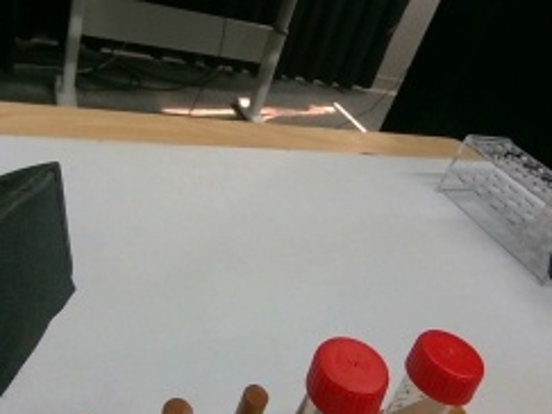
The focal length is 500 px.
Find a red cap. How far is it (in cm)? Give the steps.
Location: (348, 367)
Endpoints: (312, 367), (382, 394)
Span in the image = √((382 - 312)² + (394 - 367)²) = 75 px
Real span ≈ 1.9 cm
Depth = focal length · real span / span in the image = 500 · 1.9 / 75 = 12.7 cm
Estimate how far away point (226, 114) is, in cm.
204.9
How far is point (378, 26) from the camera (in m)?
2.646
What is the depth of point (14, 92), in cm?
170.5
